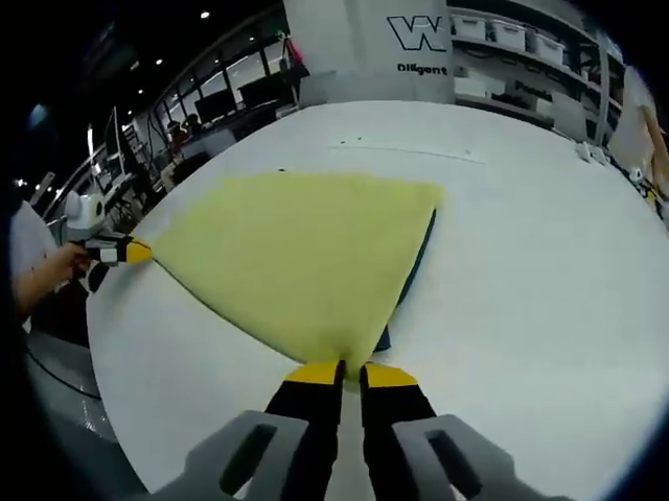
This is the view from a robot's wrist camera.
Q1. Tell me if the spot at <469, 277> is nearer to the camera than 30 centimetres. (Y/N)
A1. Y

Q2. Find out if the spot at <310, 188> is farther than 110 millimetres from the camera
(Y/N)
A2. Y

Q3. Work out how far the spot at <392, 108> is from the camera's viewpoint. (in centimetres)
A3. 60.4

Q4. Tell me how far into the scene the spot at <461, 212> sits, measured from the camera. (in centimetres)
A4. 20.2

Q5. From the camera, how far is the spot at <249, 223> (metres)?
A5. 0.231

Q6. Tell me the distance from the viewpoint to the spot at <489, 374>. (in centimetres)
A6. 10.3

